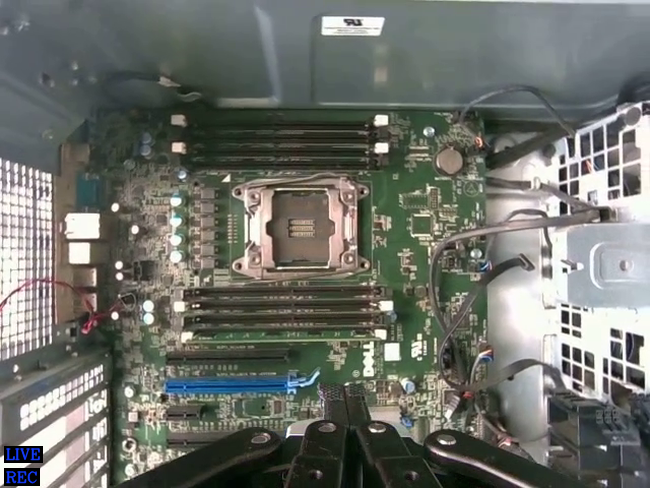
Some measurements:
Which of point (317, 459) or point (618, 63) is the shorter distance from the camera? point (317, 459)
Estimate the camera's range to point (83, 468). 26.6 centimeters
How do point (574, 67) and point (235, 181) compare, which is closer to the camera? point (574, 67)
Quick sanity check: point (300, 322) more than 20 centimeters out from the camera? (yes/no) yes
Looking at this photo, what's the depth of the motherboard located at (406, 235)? 31.2 centimeters
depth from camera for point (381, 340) 31.0 centimeters
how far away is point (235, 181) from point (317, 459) 25.0 centimeters
